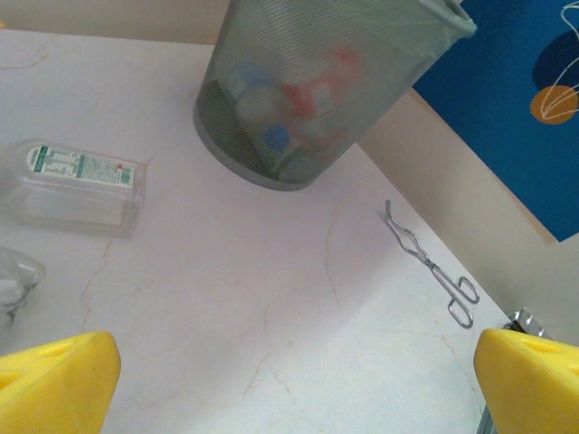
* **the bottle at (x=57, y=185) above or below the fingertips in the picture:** above
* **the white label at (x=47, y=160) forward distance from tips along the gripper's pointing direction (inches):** 7.8
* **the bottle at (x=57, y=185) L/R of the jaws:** left
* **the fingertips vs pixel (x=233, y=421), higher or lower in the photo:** higher
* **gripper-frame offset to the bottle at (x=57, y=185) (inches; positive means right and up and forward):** -7.3, -1.0, 7.4
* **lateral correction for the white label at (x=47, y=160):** left
